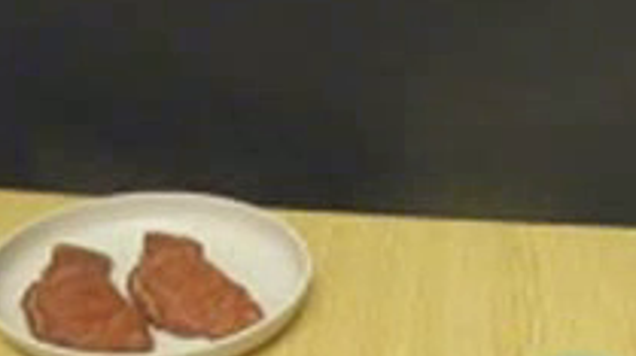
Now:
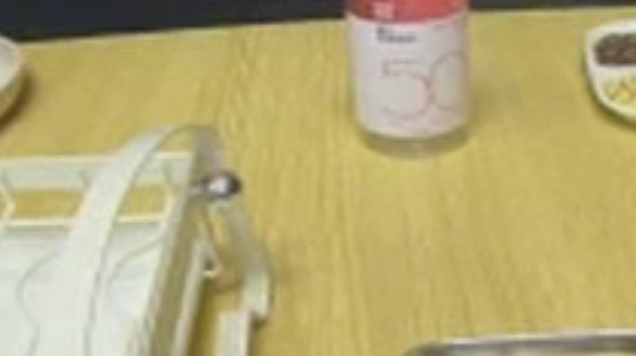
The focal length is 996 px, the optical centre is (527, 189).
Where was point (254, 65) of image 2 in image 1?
[538, 281]
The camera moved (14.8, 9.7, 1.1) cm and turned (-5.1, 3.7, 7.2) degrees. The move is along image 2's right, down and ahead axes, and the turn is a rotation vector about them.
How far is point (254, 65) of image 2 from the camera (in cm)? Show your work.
Same point in image 1: (538, 281)
Lens distortion: too large to triangulate
Depth ≈ 66.1 cm
